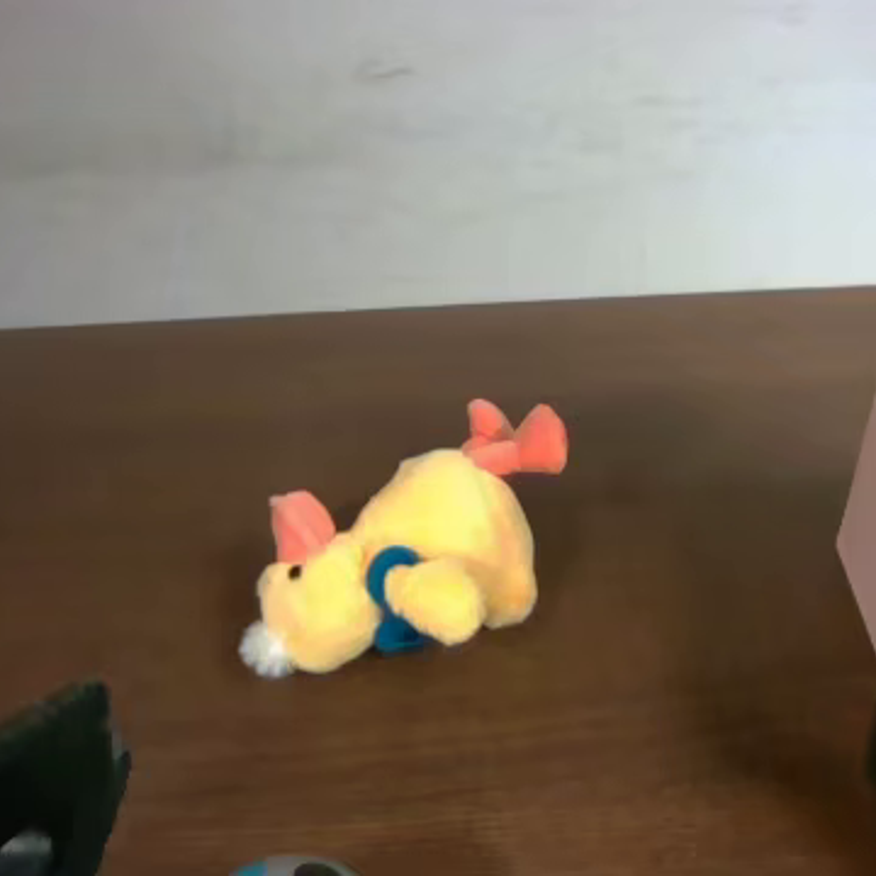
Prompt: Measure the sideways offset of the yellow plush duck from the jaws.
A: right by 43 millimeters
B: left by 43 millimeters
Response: B

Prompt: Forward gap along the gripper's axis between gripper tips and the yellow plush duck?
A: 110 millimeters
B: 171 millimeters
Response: B

